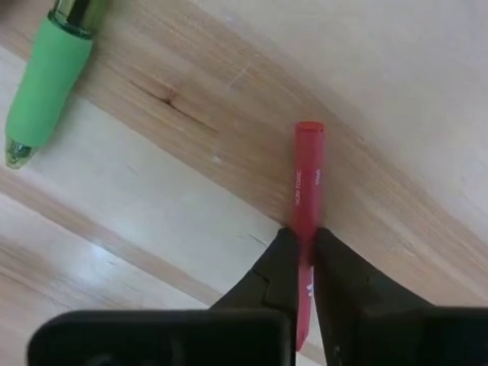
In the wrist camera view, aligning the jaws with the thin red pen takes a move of zero centimetres to the right and two centimetres up.
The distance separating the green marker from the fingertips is nine centimetres.
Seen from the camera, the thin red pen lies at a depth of ten centimetres.
